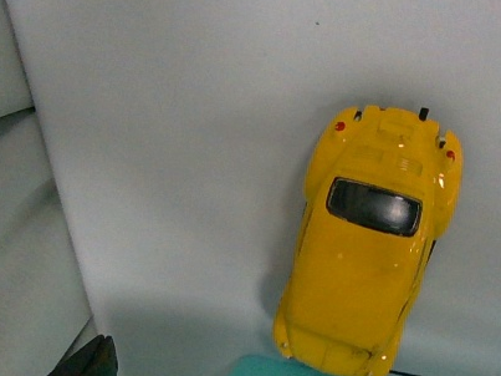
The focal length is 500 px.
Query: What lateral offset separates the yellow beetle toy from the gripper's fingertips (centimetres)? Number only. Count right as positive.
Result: 2.2
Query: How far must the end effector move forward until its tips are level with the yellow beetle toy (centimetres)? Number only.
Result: 4.3
